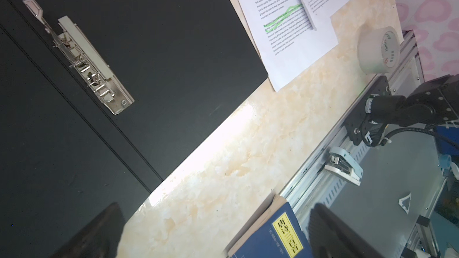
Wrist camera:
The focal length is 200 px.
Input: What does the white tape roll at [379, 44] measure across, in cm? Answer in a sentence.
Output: The white tape roll at [379, 44] has a width of 10.7 cm.
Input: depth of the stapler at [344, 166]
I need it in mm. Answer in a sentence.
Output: Seen from the camera, the stapler at [344, 166] lies at a depth of 414 mm.
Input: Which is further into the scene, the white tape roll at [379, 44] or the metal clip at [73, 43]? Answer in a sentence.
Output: Of the white tape roll at [379, 44] and the metal clip at [73, 43], the one sitting further away is the white tape roll.
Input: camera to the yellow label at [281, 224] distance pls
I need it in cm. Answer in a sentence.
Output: From the viewpoint of this photo, the yellow label at [281, 224] is 34.3 cm away.
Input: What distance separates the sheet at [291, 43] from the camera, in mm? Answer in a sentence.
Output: In camera coordinates, the sheet at [291, 43] has a depth of 374 mm.
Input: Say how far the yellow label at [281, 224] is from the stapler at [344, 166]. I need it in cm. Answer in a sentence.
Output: Going straight from the yellow label at [281, 224] to the stapler at [344, 166] covers 18.6 cm.
